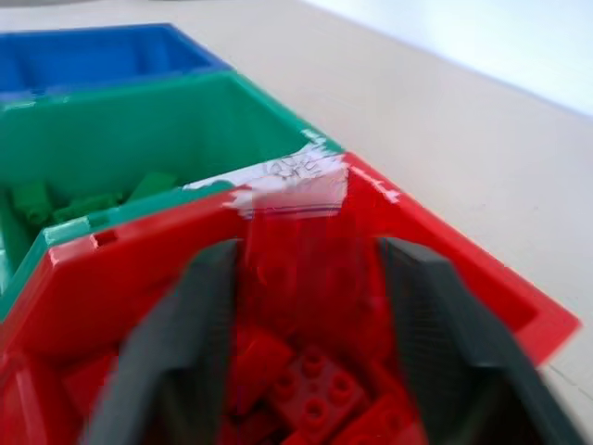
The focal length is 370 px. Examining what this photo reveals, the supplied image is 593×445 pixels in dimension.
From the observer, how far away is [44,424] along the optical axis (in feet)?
0.36

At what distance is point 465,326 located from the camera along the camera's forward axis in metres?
0.06

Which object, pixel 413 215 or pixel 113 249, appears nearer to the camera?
pixel 113 249

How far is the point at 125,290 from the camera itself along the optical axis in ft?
0.47

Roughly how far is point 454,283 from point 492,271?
8.1cm

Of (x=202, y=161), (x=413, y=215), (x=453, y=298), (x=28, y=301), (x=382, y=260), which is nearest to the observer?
(x=453, y=298)

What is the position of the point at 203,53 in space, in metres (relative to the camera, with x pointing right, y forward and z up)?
(-0.071, 0.290, 0.133)

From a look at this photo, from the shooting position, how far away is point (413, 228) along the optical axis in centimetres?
15.8

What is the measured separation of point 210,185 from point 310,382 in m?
0.09

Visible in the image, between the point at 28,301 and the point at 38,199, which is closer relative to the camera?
the point at 28,301

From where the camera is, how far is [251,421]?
14.0cm

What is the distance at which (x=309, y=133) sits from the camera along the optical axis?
0.21 m

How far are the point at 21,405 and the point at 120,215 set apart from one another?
0.225 ft

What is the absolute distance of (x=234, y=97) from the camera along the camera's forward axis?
253mm

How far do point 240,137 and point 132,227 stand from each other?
0.14m

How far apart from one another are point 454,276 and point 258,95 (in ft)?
0.65

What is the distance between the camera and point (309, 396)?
0.474 feet

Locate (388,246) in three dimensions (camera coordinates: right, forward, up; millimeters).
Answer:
(24, 92, -6)

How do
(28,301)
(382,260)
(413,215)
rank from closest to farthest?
(382,260), (28,301), (413,215)

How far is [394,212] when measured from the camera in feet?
0.54

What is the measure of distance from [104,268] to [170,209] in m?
0.03

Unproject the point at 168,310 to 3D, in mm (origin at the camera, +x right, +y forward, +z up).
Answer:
(-22, 65, -16)

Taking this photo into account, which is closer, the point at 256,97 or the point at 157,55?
the point at 256,97
